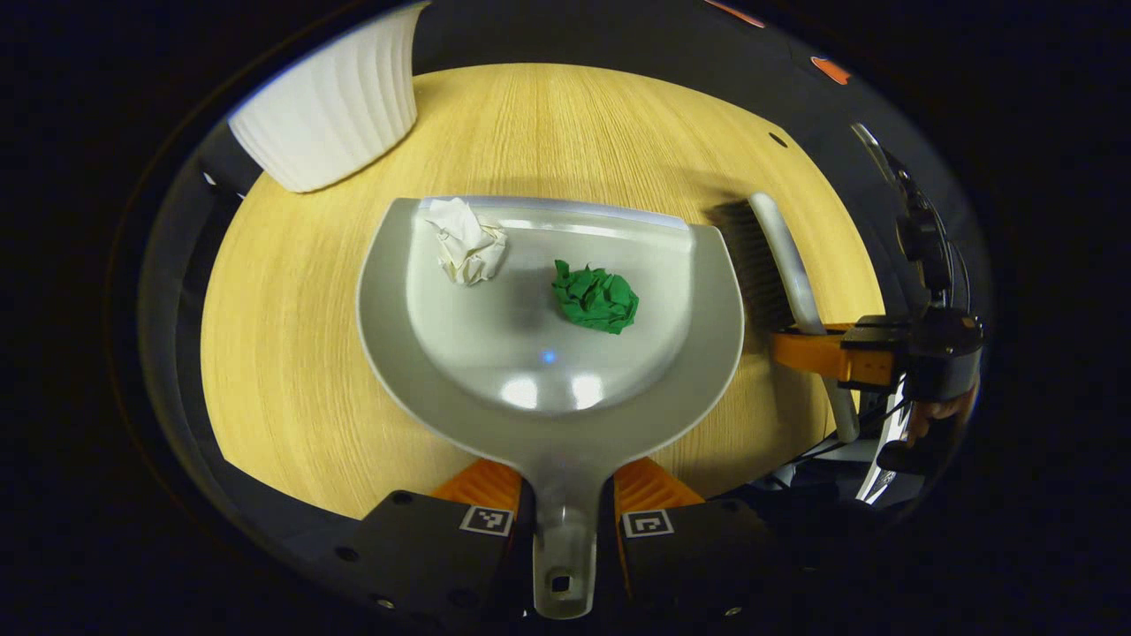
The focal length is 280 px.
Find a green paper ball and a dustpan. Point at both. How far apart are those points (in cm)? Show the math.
Green paper ball: at (596, 298), depth ≈ 14.8 cm
Dustpan: at (547, 353), depth ≈ 15.1 cm
Difference across the image ≈ 4.3 cm
Depth difference = 15.1 − 14.8 = 0.3 cm
Total distance = √(difference across the image² + depth difference²) = √(4.3² + 0.3²) = 4.3 cm
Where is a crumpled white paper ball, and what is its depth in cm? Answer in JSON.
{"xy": [466, 248], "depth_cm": 14.2}
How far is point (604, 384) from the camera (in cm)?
14.9
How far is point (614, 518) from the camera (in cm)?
7.1
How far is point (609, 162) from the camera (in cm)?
22.3
